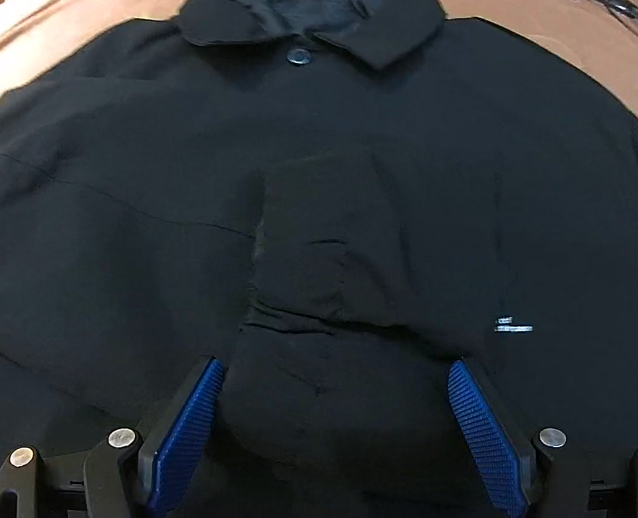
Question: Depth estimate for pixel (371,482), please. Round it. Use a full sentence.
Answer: Pixel (371,482) lies at roughly 0.11 meters from the camera.

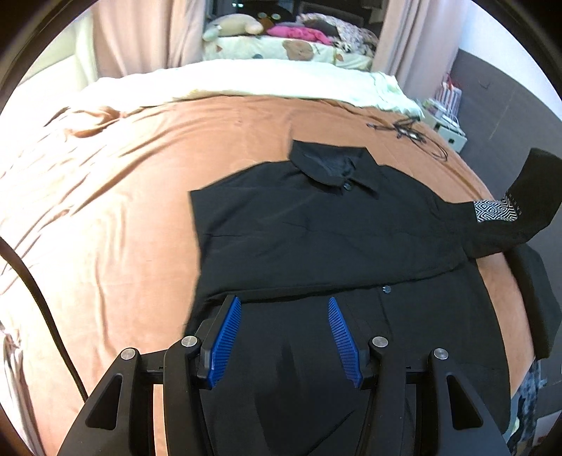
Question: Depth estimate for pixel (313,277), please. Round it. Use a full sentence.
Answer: Pixel (313,277) lies at roughly 0.25 meters from the camera.

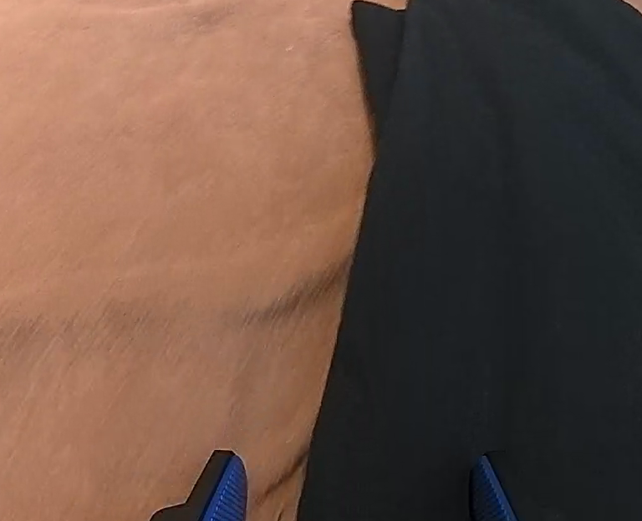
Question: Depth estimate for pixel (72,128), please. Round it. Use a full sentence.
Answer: Pixel (72,128) lies at roughly 0.15 meters from the camera.

